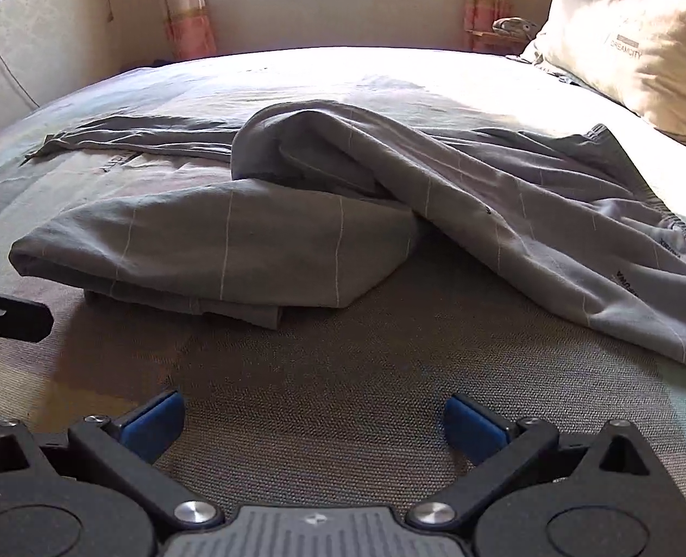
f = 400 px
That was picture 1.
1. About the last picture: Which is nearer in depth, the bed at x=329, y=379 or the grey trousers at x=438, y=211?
The bed
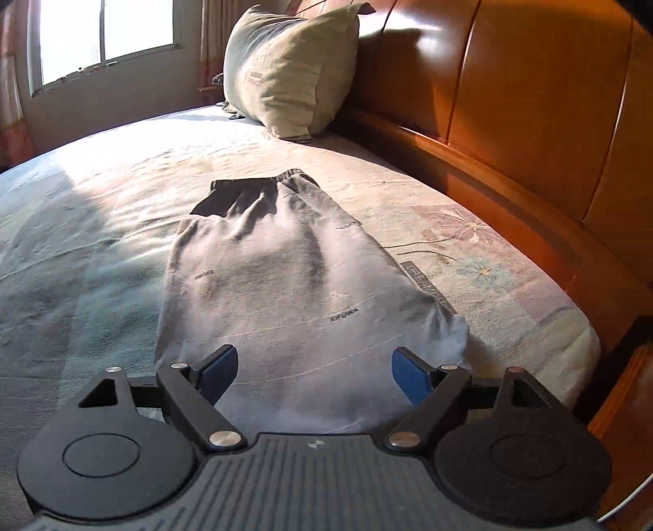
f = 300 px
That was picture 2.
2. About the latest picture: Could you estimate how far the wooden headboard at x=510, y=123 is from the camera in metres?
0.296 m
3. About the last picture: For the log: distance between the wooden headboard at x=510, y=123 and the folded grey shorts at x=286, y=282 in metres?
0.349 m
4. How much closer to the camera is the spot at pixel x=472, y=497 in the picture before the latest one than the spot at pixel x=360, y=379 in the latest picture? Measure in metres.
0.115 m
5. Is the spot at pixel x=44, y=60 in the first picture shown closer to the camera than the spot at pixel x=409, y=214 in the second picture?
No
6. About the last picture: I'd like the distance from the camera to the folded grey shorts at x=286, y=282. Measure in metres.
0.235 m
